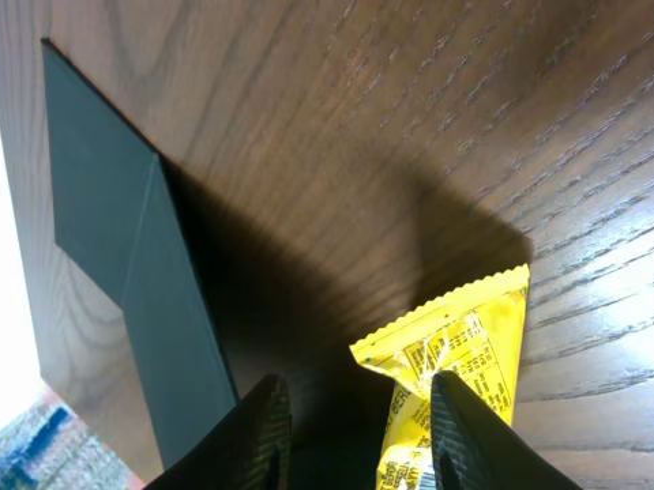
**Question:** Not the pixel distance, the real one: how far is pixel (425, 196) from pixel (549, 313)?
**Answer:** 5.2 cm

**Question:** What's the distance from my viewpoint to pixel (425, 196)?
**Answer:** 13.4 cm

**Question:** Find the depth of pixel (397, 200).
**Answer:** 14.1 cm

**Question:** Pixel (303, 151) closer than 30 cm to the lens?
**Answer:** Yes

